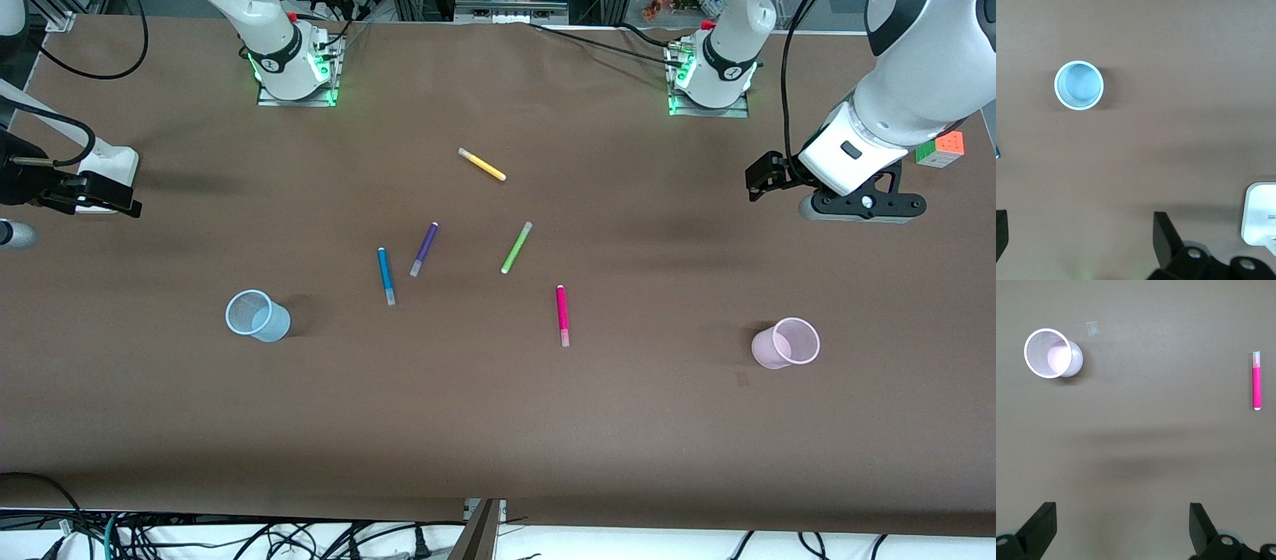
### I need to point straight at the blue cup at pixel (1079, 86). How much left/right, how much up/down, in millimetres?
Left by 29 millimeters, up by 105 millimeters

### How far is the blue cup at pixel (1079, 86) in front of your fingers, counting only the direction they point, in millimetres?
394 millimeters

